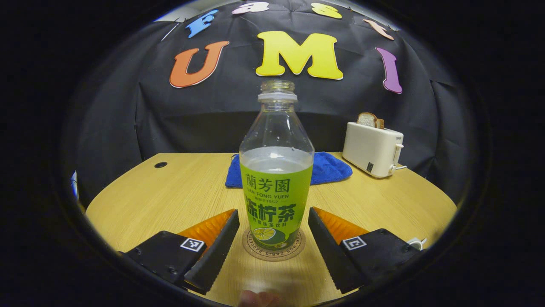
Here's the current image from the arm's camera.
### Using a camera-centered coordinate system with x right, y down, z forward, where is the white toaster, in inches?
(10.8, -1.5, 11.4)

### pos of the bottle relative to cam, x right, y down, z forward, in inches
(0.2, -0.2, 3.5)

